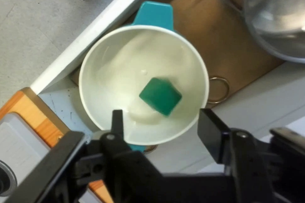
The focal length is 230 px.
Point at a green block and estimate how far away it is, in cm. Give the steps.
Pixel: (161, 96)
Edges: (147, 84), (175, 106)
Size in pixels = √((175 - 147)² + (106 - 84)²) = 36 px
Physical size ≈ 4.1 cm
Distance from the camera = focal length × physical size / size in pixels = 230 × 4.1 / 36 = 26.2 cm
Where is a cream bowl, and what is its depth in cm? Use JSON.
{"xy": [101, 67], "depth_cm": 25.9}
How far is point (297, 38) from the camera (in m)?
0.211
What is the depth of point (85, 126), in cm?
26.4
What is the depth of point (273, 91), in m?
0.231
